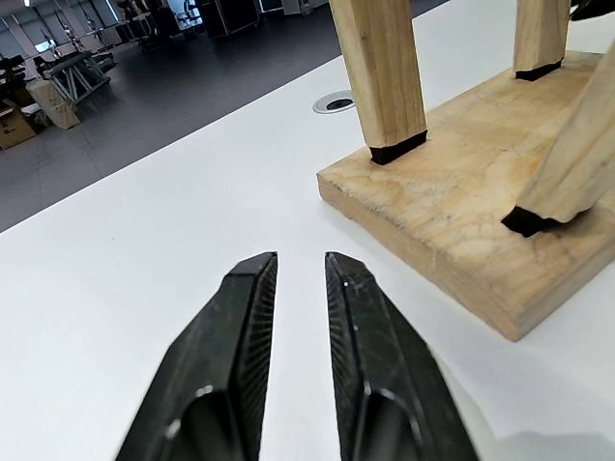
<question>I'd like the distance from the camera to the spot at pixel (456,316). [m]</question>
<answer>Approximately 0.142 metres.</answer>
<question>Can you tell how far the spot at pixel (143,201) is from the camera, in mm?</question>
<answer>Approximately 297 millimetres.</answer>
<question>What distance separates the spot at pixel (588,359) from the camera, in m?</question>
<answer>Approximately 0.118 metres.</answer>
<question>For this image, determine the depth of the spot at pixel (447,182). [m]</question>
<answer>Approximately 0.182 metres.</answer>
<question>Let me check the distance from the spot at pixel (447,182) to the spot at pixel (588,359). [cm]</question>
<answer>Approximately 10.9 centimetres.</answer>
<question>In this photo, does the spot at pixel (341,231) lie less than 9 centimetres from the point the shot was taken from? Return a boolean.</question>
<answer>False</answer>
